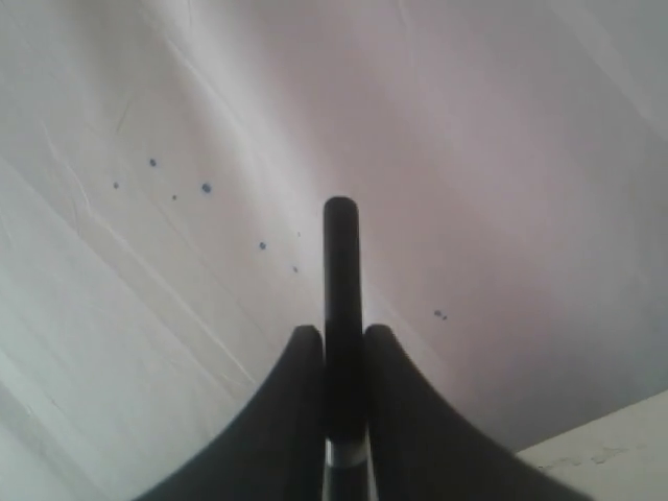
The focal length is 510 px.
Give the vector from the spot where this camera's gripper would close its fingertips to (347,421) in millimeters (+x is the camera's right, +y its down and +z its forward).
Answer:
(1, 5, -16)

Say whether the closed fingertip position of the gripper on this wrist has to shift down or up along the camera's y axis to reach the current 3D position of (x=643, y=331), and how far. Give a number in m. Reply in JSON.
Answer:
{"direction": "down", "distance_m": 0.048}

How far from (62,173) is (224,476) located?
607 mm

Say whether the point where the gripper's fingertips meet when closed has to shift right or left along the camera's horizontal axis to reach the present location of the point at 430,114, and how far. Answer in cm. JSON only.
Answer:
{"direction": "right", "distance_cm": 7.5}

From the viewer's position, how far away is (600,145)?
1.232ft

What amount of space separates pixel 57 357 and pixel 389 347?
2.442 ft

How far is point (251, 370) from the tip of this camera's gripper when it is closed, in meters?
0.50

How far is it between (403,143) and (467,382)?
0.757ft

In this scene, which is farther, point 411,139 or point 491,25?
point 411,139

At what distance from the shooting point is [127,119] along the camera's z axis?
0.53 m

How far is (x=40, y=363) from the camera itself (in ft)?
2.42

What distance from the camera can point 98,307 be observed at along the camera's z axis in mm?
648

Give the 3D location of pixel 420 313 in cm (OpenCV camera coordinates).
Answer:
(8.0, 7.8, 47.4)

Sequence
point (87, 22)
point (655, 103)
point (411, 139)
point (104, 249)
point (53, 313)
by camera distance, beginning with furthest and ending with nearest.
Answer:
point (53, 313) > point (104, 249) > point (87, 22) > point (411, 139) > point (655, 103)

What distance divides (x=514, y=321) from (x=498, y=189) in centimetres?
12.0

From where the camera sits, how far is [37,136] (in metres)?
0.58

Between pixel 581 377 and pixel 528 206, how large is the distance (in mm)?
159

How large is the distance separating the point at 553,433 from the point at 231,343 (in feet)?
1.12

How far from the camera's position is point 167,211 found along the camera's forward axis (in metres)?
0.55

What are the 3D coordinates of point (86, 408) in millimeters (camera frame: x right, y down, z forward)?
(-349, 255, 735)

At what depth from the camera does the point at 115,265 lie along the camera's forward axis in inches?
24.04

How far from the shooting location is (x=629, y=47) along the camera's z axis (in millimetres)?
347

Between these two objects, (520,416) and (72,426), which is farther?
(72,426)

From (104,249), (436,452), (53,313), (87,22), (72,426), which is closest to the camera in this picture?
(436,452)

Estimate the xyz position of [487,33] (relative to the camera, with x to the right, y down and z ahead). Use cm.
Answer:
(11.2, -14.0, 37.3)

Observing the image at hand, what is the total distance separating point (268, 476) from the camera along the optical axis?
0.07 meters

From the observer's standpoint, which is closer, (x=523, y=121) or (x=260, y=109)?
(x=523, y=121)
